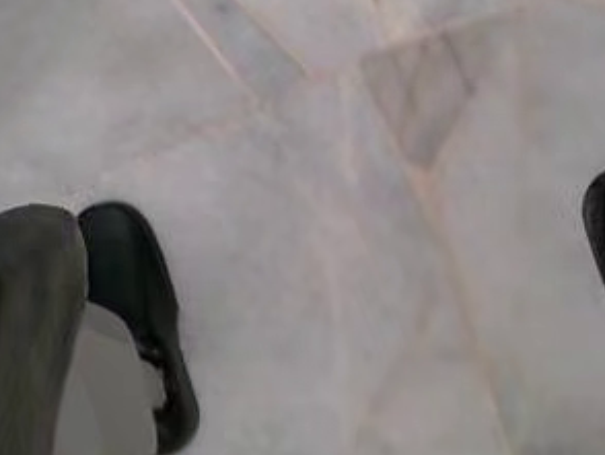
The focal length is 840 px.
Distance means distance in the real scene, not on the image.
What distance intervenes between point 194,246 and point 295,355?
11.5 centimetres

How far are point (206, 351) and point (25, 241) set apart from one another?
1.898 feet

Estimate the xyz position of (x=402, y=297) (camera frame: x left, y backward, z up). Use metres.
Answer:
(-0.076, -0.656, -0.052)

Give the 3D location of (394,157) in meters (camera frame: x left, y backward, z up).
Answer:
(-0.069, -0.647, 0.055)

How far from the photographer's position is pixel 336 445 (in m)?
0.663

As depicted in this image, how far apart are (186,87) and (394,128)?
16.3 cm

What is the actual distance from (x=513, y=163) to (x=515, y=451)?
0.727 feet

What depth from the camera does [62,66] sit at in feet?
2.050

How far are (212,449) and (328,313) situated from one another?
139 millimetres

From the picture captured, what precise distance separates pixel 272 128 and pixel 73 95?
0.157 metres

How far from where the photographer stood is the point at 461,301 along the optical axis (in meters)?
0.658

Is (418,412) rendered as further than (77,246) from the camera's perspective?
Yes

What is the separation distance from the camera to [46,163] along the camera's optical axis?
0.631 metres

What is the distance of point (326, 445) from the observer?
0.663 m

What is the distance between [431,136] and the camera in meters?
0.647

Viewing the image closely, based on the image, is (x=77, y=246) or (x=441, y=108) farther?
(x=441, y=108)

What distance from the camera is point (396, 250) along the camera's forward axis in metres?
0.652

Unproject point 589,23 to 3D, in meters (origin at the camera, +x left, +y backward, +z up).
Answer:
(-0.216, -0.644, 0.155)

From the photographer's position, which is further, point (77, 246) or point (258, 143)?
point (258, 143)

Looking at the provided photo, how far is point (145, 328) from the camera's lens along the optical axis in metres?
0.594

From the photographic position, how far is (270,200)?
25.38 inches
